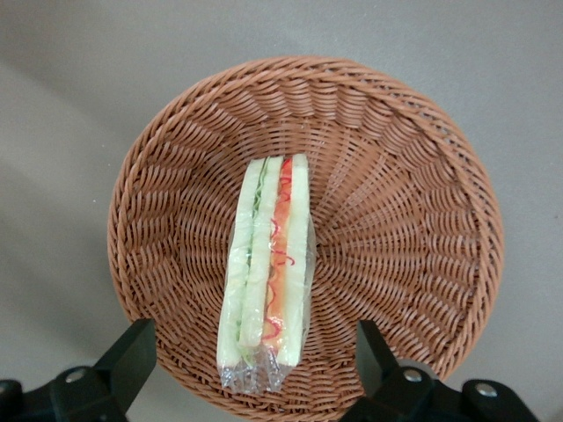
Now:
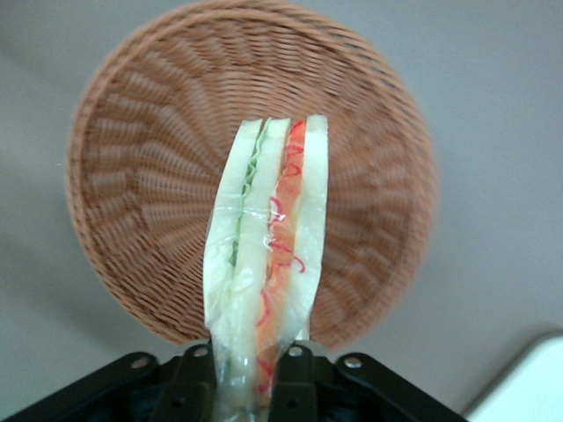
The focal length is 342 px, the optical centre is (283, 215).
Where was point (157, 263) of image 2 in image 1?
[189, 310]
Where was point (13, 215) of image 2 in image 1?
[40, 248]
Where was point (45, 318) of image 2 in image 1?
[61, 354]
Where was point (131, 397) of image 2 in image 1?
on the gripper
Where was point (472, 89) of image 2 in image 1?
[532, 157]
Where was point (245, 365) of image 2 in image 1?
moved
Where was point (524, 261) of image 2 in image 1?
out of view
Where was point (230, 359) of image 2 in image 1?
moved
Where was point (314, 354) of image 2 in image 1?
on the gripper
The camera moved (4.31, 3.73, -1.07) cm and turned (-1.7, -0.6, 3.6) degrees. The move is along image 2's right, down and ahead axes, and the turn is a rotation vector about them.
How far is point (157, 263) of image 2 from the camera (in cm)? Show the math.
Same point in image 1: (189, 310)
Lens distortion: small
Corrected for the turn = (189, 310) rotated by (1.7, 0.6, -3.6) degrees = (199, 304)
Shift in x = 199 − 157 = 42 px
Pixels from centre = 199 − 283 = -84 px
Depth = (focal length × move right − pixels from centre × move ahead) / shift = (342 × 4.31 − (-84) × (-1.07)) / 42 = (1474.02 − 89.88) / 42 = 1384.14 / 42 = 33.0 cm
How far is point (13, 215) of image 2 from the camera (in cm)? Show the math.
Same point in image 1: (40, 248)
Lens distortion: small
Corrected for the turn = (40, 248) rotated by (1.7, 0.6, -3.6) degrees = (48, 252)
Shift in y = 252 − 215 = 37 px
Pixels from centre = 252 − 215 = 37 px
Depth = (focal length × move down − pixels from centre × move ahead) / shift = (342 × 3.73 − 37 × (-1.07)) / 37 = (1275.66 − (-39.59)) / 37 = 1315.25 / 37 = 35.5 cm
